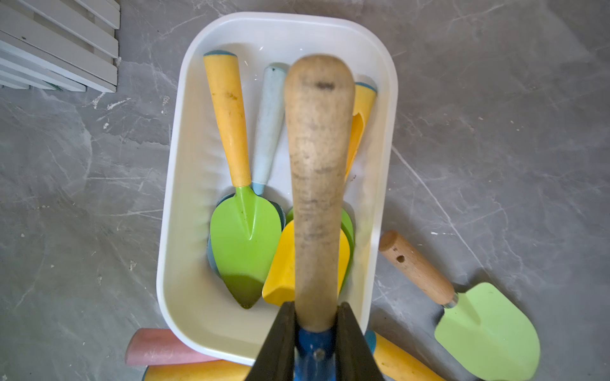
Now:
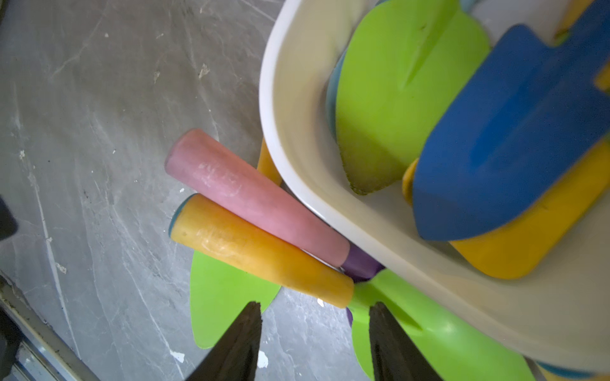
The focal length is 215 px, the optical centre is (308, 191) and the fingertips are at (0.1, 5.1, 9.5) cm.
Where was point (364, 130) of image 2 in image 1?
[237, 272]
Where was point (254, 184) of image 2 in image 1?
[179, 346]
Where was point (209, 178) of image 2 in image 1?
[153, 357]
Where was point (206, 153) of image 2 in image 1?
[146, 345]
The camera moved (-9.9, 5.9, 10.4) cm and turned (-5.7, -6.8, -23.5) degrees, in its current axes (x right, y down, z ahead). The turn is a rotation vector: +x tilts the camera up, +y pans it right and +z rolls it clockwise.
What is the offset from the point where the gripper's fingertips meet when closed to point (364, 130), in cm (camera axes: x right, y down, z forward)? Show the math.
In image 1: (237, 272)
Lens distortion: small
With the camera's turn undone = (237, 272) rotated by (5.7, 6.8, 23.5) degrees = (245, 219)
Disparity in x = 245 - 364 = -119 px
Pixels from centre = 245 - 308 = -63 px
Depth = (focal length · move right - pixels from centre · move ahead) / disparity = (215 · (-9.9) - (-63) · 10.4) / (-119) = (-2128.5 - (-655.2)) / (-119) = -1473.3 / (-119) = 12.4 cm
Right of the camera ≈ 3.2 cm
Down from the camera ≈ -3.3 cm
Offset = (right, down, depth) - fingertips = (3.2, -3.3, 12.4) - (0.1, 5.1, 9.5) = (3.1, -8.4, 2.9) cm
Would closing now pinch that exact spot? no
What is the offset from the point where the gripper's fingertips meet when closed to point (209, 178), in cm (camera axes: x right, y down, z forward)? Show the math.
In image 1: (153, 357)
Lens distortion: small, but non-square pixels can throw off triangulation
Estimated depth ≈ 10.6 cm
Right of the camera = (x - centre x) · depth / focal length = (209 - 308) · 10.6 / 215 = -4.9 cm
Down from the camera = (y - centre y) · depth / focal length = (178 - 191) · 10.6 / 215 = -0.6 cm
Offset = (right, down, depth) - fingertips = (-4.9, -0.6, 10.6) - (0.1, 5.1, 9.5) = (-5.0, -5.7, 1.1) cm
Would closing now pinch that exact spot? no
